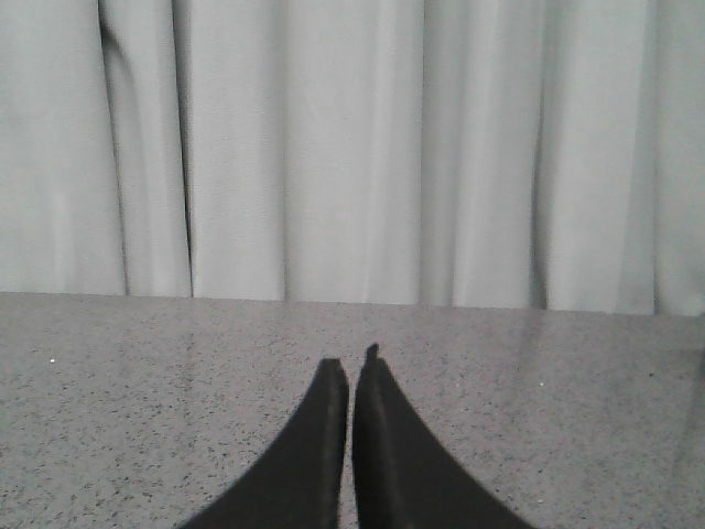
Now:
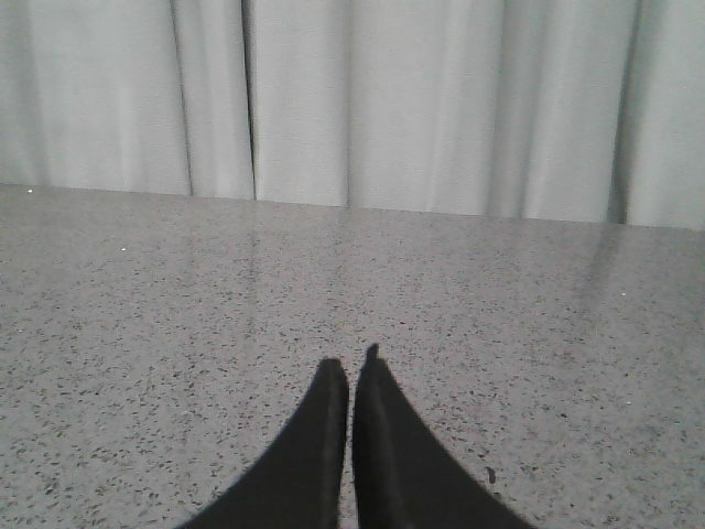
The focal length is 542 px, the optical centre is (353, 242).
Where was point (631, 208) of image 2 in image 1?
[550, 294]
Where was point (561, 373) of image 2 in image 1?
[480, 473]
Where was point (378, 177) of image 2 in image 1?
[314, 271]
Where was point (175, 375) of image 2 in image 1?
[98, 504]
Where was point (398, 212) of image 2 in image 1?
[334, 304]
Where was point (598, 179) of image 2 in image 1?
[518, 267]
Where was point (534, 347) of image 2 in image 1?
[457, 447]
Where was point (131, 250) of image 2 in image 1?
[60, 361]
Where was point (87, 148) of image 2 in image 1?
[19, 251]
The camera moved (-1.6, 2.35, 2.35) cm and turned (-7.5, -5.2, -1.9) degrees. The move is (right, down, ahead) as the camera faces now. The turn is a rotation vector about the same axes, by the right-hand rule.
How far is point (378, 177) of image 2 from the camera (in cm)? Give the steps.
Same point in image 1: (314, 271)
Lens distortion: small
Without the rotation = (314, 271) rotated by (7.5, 5.2, 1.9) degrees = (364, 199)
Shift in y = 199 − 177 = 22 px
Pixels from centre = 199 − 242 = -43 px
Depth = (focal length × move down − pixels from centre × move ahead) ÷ shift = (542 × 2.35 − (-43) × 2.35) ÷ 22 = (1273.7 − (-101.05)) ÷ 22 = 1374.75 ÷ 22 = 62.5 cm
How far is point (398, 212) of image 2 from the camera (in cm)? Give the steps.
Same point in image 1: (334, 304)
Lens distortion: small
Without the rotation = (334, 304) rotated by (7.5, 5.2, 1.9) degrees = (382, 233)
Shift in y = 233 − 212 = 21 px
Pixels from centre = 233 − 242 = -9 px
Depth = (focal length × move down − pixels from centre × move ahead) ÷ shift = (542 × 2.35 − (-9) × 2.35) ÷ 21 = (1273.7 − (-21.15)) ÷ 21 = 1294.85 ÷ 21 = 61.7 cm
